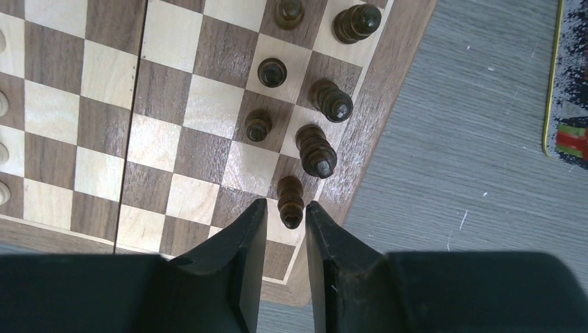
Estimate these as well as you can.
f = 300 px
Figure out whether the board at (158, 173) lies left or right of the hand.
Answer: Left.
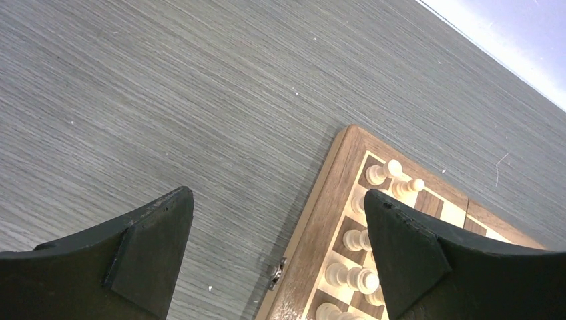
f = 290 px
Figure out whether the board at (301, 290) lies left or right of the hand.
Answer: Right.
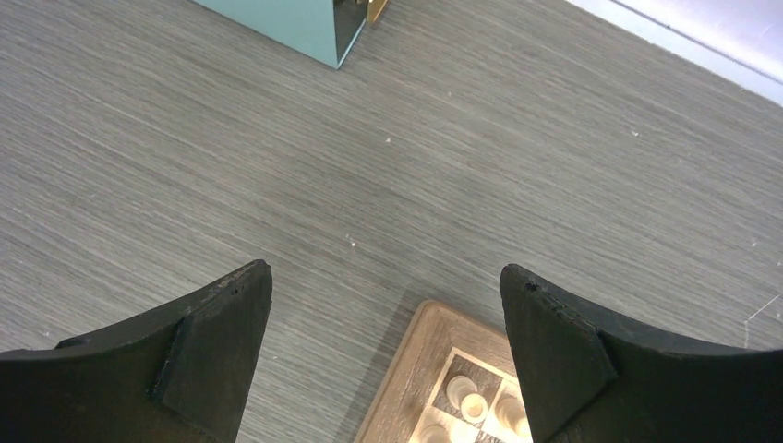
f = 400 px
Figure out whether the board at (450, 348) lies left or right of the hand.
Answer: Right.
